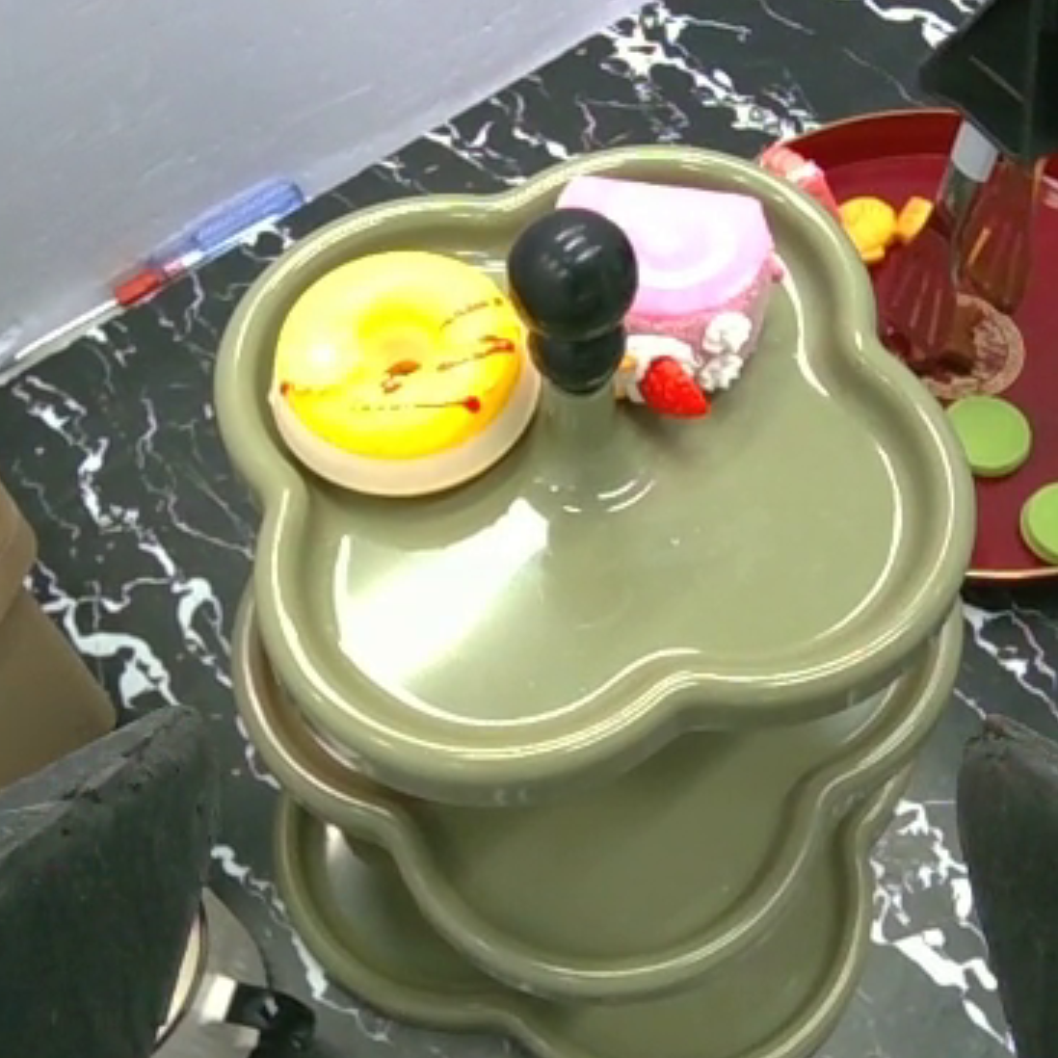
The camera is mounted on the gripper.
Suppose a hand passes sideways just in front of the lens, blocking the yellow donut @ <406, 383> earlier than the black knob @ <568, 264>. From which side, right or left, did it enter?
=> left
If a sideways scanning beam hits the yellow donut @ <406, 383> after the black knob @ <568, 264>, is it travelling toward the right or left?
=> left
